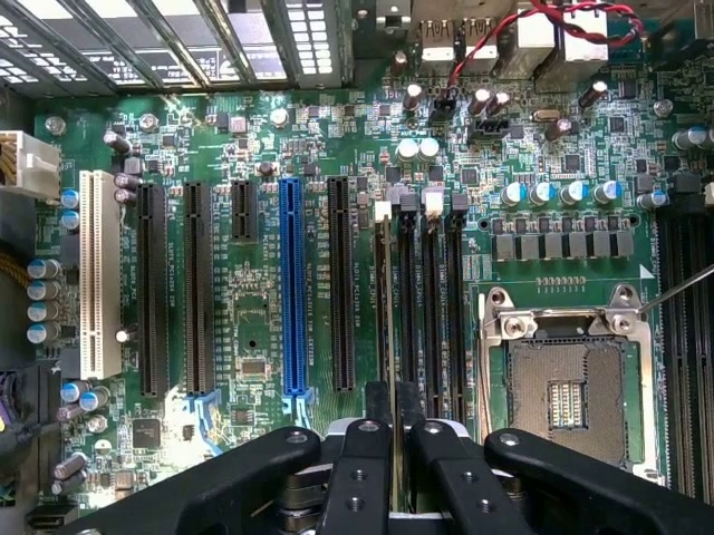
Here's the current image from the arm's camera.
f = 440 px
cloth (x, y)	not found
